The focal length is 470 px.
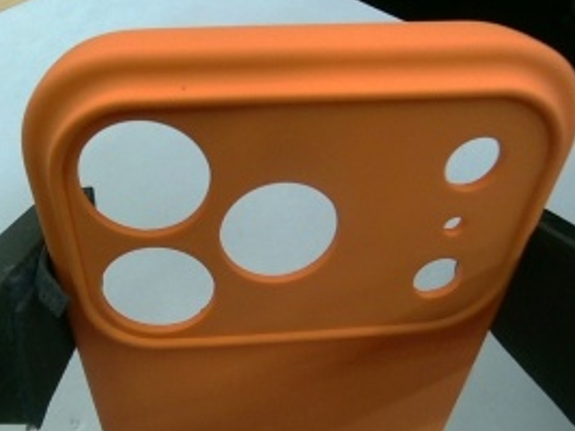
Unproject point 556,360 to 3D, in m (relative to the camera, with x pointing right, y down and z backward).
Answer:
(0.040, 0.022, -0.075)

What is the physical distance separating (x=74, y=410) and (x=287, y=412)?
5.14 inches

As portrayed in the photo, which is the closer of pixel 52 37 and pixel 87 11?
pixel 52 37

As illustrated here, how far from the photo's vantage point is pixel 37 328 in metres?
0.067

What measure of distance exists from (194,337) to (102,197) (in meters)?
0.187

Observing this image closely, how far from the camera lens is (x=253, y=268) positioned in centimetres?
23.7

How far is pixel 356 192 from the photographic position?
0.064 metres

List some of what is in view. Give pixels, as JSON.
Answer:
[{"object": "case", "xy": [291, 274]}]

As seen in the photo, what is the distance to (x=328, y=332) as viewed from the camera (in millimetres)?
78

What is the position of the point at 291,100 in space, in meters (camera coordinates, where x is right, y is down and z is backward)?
(0.000, -0.013, -0.053)

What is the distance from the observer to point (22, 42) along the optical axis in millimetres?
299

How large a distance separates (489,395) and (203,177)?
178mm

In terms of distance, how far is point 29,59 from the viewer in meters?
0.290

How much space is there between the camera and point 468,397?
0.222 meters

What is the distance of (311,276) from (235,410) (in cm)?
3.2

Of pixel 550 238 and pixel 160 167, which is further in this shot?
pixel 160 167

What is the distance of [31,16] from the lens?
31.8 centimetres

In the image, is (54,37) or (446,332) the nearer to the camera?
(446,332)
